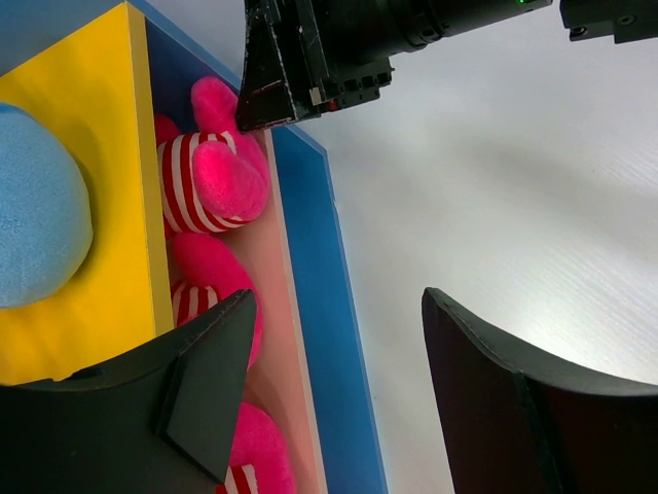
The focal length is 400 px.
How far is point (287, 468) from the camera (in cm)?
26.3
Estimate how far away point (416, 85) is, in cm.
43.3
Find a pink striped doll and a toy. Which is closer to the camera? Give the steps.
Pink striped doll: pixel (213, 167), depth: about 24.9 cm
Toy: pixel (46, 234), depth: about 16.9 cm
Comparison: 16.9 < 24.9
Closer: toy
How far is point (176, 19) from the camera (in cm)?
44.9
